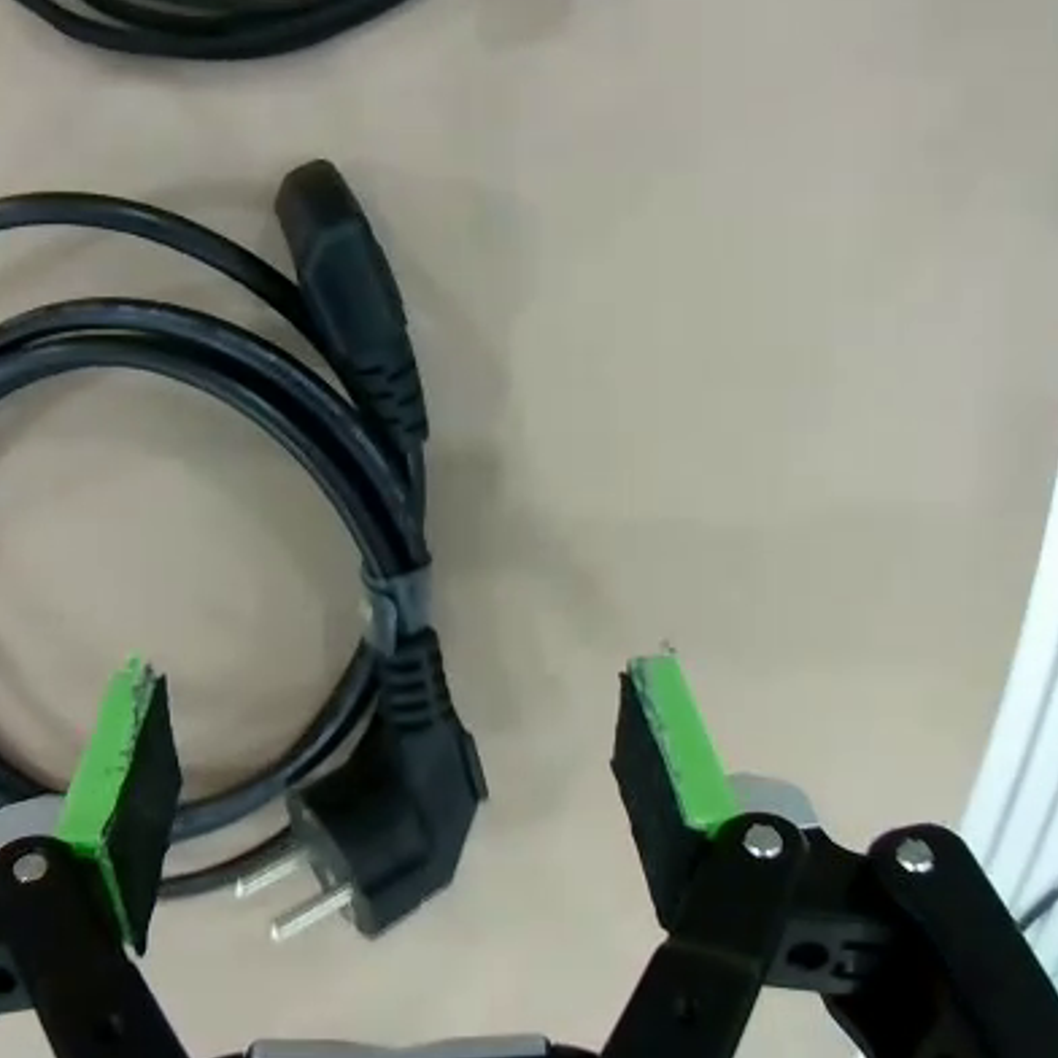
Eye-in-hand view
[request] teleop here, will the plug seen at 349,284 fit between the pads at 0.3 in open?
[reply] No.
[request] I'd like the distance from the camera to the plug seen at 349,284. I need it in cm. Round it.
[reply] 18 cm.
